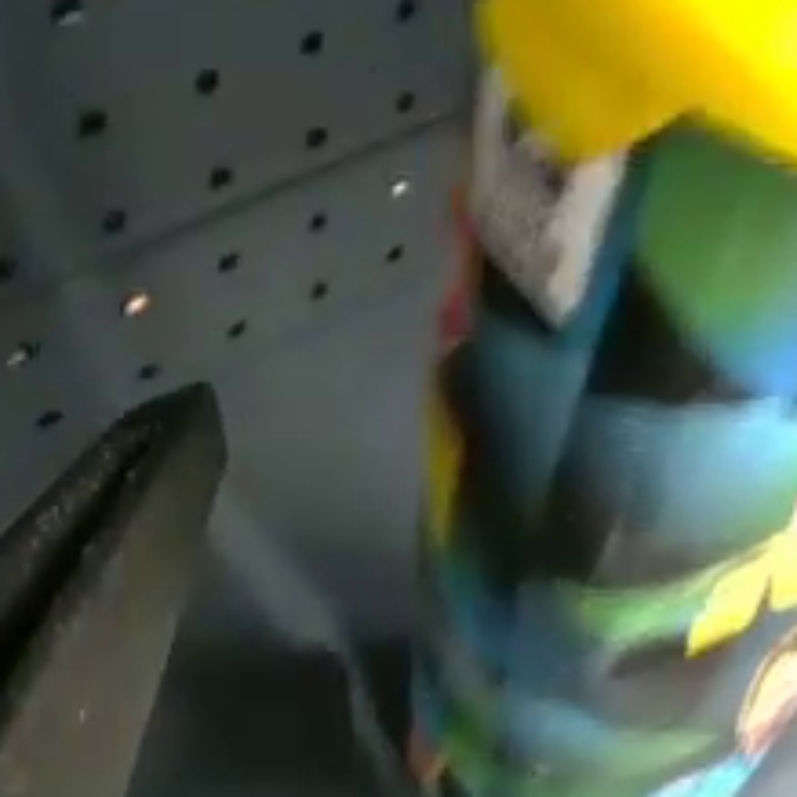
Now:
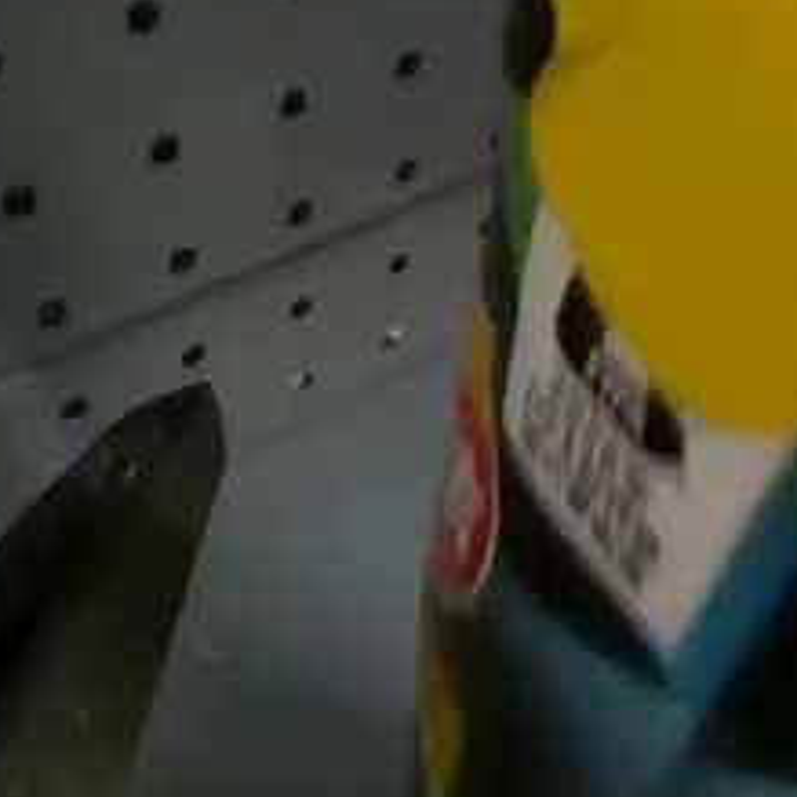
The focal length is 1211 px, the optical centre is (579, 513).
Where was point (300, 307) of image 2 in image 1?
[317, 221]
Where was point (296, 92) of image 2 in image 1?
[315, 34]
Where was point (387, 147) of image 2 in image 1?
[390, 80]
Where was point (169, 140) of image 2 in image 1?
[211, 73]
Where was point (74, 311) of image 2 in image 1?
[131, 219]
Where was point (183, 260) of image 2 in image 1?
[221, 178]
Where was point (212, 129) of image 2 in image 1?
[246, 63]
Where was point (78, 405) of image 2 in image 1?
[134, 299]
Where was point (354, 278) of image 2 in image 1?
[364, 196]
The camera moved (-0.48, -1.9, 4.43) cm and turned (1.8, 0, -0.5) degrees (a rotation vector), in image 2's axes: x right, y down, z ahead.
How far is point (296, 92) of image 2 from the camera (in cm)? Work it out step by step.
In image 1: (315, 34)
Lens distortion: small
With the camera's turn undone = (315, 34) rotated by (-1.8, 0, 0.5) degrees = (322, 75)
Disparity in x = 322 − 296 = 26 px
Pixels from centre = 322 − 579 = -257 px
Depth = (focal length × move right − pixels from centre × move ahead) / disparity = (1211 × (-0.48) − (-257) × 4.43) / 26 = (-581.28 − (-1138.51)) / 26 = 557.23 / 26 = 21.4 cm
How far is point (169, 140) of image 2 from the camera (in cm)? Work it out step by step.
In image 1: (211, 73)
Lens distortion: small
With the camera's turn undone = (211, 73) rotated by (-1.8, 0, 0.5) degrees = (219, 112)
Disparity in x = 219 − 169 = 50 px
Pixels from centre = 219 − 579 = -360 px
Depth = (focal length × move right − pixels from centre × move ahead) / disparity = (1211 × (-0.48) − (-360) × 4.43) / 50 = (-581.28 − (-1594.8)) / 50 = 1013.52 / 50 = 20.3 cm
